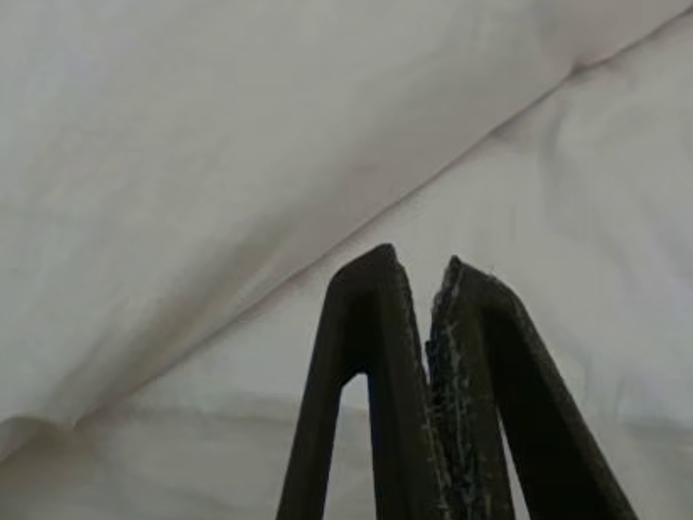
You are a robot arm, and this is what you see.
**Estimate the distance from the camera to point (96, 394). Reply in plain English.**
From where the picture was taken, point (96, 394) is about 0.335 m away.

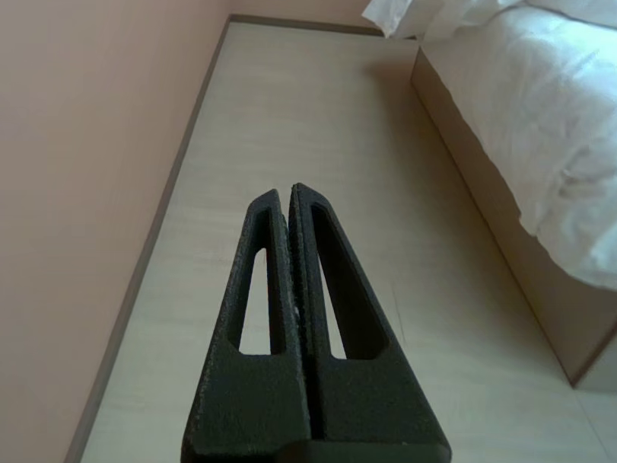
**Estimate the distance from the camera to point (45, 251). Reply in plain English.**
From where the picture was taken, point (45, 251) is about 0.529 m away.

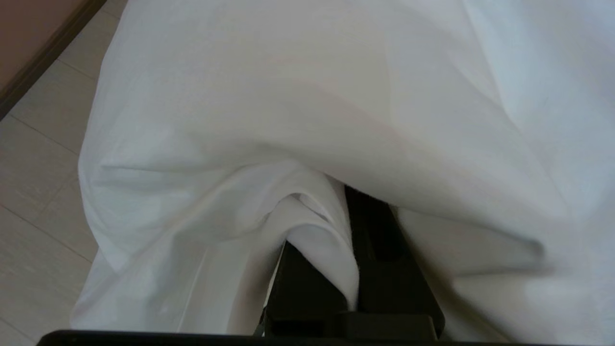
**Estimate the distance from the camera to point (19, 95). Reply in plain English.**
From where the picture was taken, point (19, 95) is about 0.842 m away.

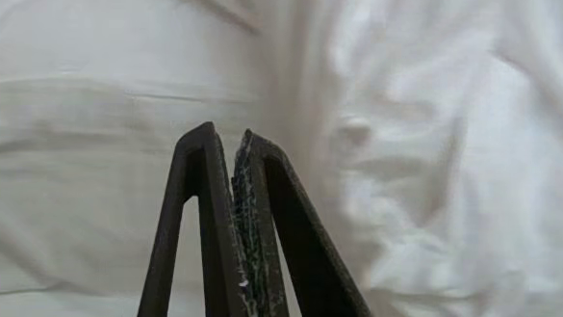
**Estimate the distance from the camera to point (304, 10). Reply in plain English.**
From where the picture was taken, point (304, 10) is about 0.366 m away.

